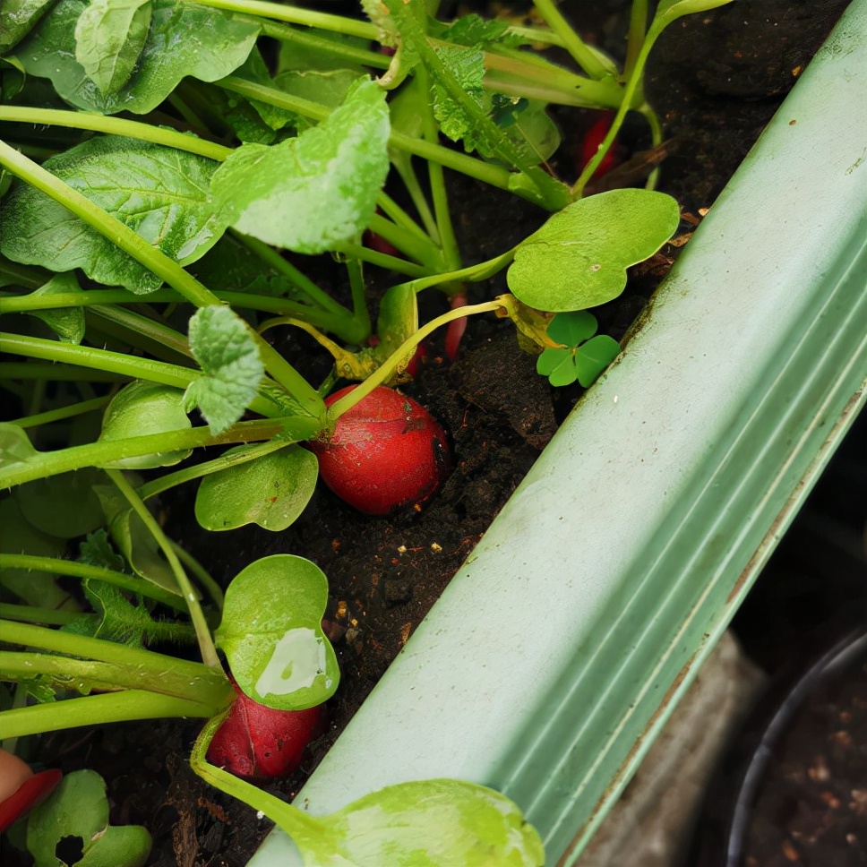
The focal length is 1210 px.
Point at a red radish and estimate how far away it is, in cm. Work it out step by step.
Position in the image: (383, 453)
Edge pixels: (313, 451), (448, 451)
Size in the image = 448 − 313 = 135 px
Actual size ≈ 2.7 cm
Depth = focal length × actual size ÷ size in the image = 1210 × 2.7 ÷ 135 = 24.2 cm
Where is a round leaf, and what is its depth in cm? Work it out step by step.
Position in the image: (591, 249)
Edge pixels: (514, 294), (673, 199)
Size in the image = √((673 − 514)² + (294 − 199)²) = 185 px
Actual size ≈ 3.3 cm
Depth = focal length × actual size ÷ size in the image = 1210 × 3.3 ÷ 185 = 21.6 cm
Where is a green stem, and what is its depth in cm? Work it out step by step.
Position in the image: (174, 566)
Edge pixels: (116, 469), (220, 670)
Size in the image = √((220 − 116)² + (670 − 469)²) = 226 px
Actual size ≈ 4.5 cm
Depth = focal length × actual size ÷ size in the image = 1210 × 4.5 ÷ 226 = 24.1 cm
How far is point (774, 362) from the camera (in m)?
0.203
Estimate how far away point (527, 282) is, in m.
0.217
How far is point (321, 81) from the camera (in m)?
0.256
